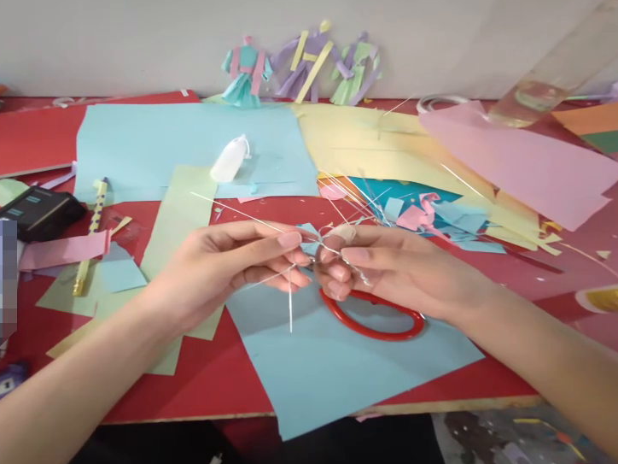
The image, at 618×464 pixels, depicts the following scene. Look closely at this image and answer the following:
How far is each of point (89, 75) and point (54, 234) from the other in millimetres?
372

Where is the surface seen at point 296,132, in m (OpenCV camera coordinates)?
(-0.021, -0.191, 0.410)

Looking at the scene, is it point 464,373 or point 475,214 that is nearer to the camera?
point 464,373

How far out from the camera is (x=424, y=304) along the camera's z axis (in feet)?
0.754

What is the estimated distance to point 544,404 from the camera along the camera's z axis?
0.844 feet

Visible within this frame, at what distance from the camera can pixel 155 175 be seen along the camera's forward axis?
30.9 cm

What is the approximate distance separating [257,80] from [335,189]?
9.99 inches

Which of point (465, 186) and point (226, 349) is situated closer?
point (226, 349)

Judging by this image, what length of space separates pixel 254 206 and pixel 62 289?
225mm

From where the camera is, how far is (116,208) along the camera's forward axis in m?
0.278

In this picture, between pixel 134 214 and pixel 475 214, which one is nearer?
pixel 134 214

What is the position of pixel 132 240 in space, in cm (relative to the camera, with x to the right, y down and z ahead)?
(-18.7, 1.1, 26.0)

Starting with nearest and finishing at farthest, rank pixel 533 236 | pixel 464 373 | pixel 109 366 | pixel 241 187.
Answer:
pixel 109 366, pixel 464 373, pixel 241 187, pixel 533 236

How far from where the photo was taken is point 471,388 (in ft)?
0.820

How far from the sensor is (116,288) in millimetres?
226

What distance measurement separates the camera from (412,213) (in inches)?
13.69

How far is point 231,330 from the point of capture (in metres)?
0.226

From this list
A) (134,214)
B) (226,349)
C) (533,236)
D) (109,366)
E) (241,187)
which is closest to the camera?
(109,366)

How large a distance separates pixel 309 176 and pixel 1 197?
37.3 centimetres

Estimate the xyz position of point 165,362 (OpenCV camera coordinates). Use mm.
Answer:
(-115, 141, 200)

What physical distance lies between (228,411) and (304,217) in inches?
9.53

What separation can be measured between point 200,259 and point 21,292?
0.673 feet

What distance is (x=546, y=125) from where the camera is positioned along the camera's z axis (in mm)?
543
